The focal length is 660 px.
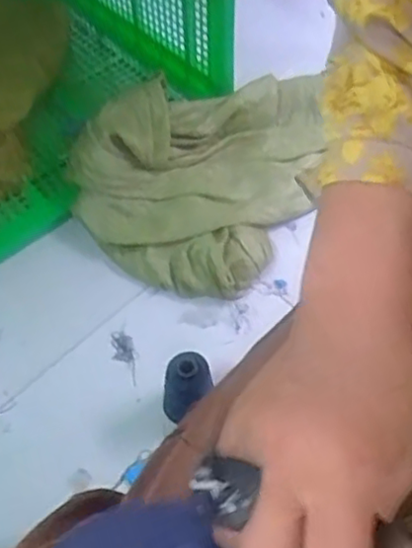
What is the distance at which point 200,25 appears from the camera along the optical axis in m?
1.07

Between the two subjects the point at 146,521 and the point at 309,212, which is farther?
the point at 309,212

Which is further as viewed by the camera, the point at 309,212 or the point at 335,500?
the point at 309,212

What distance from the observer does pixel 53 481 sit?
84.7 cm

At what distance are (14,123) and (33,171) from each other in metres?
0.08

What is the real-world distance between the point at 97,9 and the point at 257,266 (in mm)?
692

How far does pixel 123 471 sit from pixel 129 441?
0.122 feet

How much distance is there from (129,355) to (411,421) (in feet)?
2.27

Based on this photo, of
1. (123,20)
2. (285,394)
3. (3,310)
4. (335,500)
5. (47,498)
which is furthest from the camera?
(123,20)

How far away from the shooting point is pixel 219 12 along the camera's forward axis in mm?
1013

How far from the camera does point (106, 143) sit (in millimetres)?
1007

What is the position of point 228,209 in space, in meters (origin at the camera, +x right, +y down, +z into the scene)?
(0.035, -0.100, 1.020)

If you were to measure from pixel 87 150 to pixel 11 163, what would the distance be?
129 millimetres

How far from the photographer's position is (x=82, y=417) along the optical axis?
35.06 inches

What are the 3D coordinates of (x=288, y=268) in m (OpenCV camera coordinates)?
(0.123, -0.010, 0.991)

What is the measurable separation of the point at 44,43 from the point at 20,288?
2.115 feet

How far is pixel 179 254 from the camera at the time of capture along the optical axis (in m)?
0.97

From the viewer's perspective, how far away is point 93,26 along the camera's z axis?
129.9cm

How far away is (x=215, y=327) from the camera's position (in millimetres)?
949

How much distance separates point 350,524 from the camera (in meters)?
0.23

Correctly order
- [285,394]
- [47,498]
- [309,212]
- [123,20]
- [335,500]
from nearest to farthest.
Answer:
[335,500] < [285,394] < [47,498] < [309,212] < [123,20]

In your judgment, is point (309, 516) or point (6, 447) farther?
point (6, 447)

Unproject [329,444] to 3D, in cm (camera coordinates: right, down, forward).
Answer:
(4.5, 6.2, 24.5)
